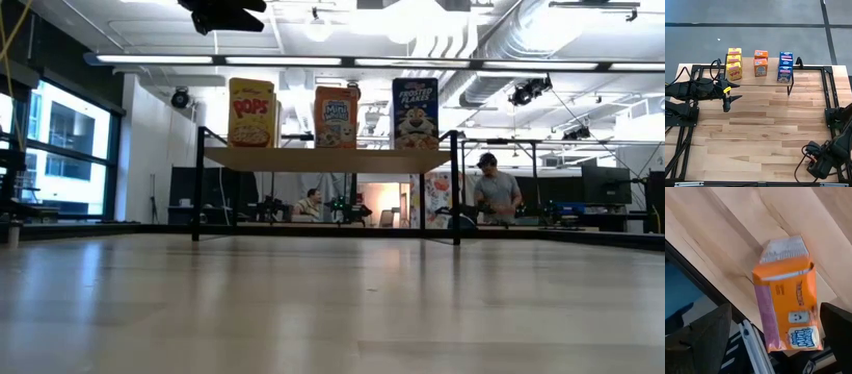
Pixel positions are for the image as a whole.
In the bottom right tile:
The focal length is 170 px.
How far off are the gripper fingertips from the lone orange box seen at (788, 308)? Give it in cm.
1cm
